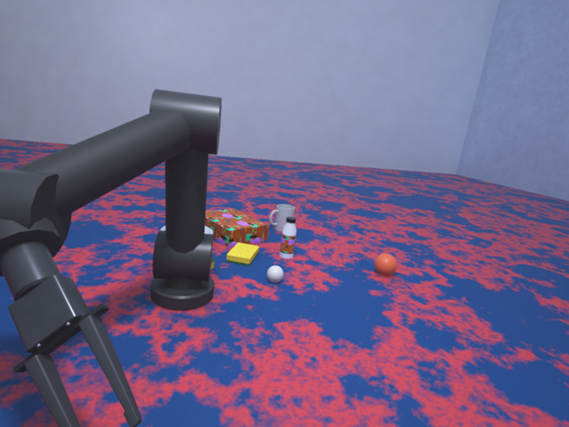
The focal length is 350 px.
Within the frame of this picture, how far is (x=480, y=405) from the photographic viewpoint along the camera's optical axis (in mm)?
592

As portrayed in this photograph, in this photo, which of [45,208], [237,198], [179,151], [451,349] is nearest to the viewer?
[45,208]

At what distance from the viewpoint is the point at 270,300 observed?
0.84m

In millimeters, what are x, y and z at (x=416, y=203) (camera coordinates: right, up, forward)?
(849, 62, 2257)

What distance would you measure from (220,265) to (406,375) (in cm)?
55.9

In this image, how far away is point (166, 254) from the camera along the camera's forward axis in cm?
73.5

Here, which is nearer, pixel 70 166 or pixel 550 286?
pixel 70 166

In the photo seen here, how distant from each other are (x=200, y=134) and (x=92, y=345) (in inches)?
15.09

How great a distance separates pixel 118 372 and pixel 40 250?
0.572ft

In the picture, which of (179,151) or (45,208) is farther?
(179,151)

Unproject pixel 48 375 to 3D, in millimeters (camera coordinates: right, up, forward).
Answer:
(-239, -164, 356)

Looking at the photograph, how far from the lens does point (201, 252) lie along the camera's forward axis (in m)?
0.75

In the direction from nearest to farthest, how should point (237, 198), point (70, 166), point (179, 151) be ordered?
point (70, 166) → point (179, 151) → point (237, 198)

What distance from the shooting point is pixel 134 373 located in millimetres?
566

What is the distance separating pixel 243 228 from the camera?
115.9cm

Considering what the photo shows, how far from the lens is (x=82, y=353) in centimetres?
59.6

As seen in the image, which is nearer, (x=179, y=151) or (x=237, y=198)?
(x=179, y=151)

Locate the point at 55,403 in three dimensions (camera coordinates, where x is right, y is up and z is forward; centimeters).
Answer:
(-22.5, -18.6, 34.4)

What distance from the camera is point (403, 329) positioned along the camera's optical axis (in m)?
0.79

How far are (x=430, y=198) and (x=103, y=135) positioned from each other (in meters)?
2.38

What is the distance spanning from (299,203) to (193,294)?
1155 millimetres

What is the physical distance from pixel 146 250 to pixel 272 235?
0.46m

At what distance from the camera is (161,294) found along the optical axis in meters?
0.75
